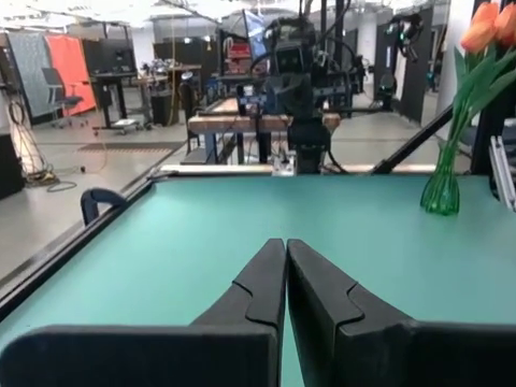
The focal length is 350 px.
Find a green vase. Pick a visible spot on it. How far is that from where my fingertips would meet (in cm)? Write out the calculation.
Where the fingertips would meet: at (288, 257), depth ≈ 11.0 cm
Green vase: at (439, 197), depth ≈ 61.9 cm
Forward = object depth - fingertip depth = 61.9 - 11.0 = 50.9 cm
Right of the fingertips ≈ 31.7 cm
Down from the fingertips ≈ -1.8 cm
Total distance = √(forward² + right² + down²) = √(50.9² + 31.7² + (-1.8)²) = 60.0 cm
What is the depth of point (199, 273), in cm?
47.4
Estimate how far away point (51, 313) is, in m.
0.41
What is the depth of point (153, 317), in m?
0.39
